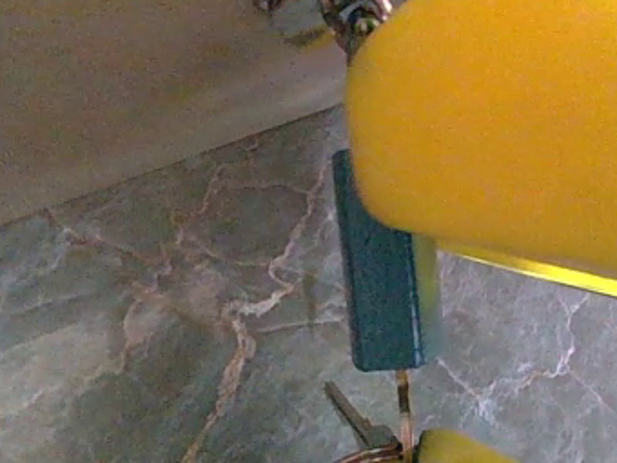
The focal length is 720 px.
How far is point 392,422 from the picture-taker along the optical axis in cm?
13.0

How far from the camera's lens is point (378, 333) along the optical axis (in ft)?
0.271

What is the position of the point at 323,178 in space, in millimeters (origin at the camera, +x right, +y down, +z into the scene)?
(3, -11, 144)

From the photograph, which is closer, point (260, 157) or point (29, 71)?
point (29, 71)

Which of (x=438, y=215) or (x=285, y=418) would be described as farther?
(x=285, y=418)

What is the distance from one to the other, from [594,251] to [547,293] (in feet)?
0.408

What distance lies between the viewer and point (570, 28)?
0.141 feet

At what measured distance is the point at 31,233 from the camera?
0.115 m

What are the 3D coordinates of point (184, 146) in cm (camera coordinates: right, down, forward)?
(-2.0, -1.4, 12.1)

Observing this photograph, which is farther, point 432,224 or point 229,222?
point 229,222

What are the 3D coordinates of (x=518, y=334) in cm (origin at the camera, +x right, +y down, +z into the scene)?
(4.6, 2.3, 15.2)

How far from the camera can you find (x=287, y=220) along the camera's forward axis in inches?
5.36

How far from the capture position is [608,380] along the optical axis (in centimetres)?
15.9

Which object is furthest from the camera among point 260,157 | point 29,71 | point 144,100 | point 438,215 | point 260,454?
point 260,157

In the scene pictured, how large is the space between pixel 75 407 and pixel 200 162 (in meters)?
0.047

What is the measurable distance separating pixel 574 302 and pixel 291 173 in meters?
0.076

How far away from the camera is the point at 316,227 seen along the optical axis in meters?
0.139

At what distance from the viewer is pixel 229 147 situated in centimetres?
13.7

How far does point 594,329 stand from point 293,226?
8.0cm

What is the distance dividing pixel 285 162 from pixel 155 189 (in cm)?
2.7

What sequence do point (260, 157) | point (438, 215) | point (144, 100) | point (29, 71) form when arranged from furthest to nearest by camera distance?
point (260, 157), point (144, 100), point (29, 71), point (438, 215)

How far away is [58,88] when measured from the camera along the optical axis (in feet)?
0.264
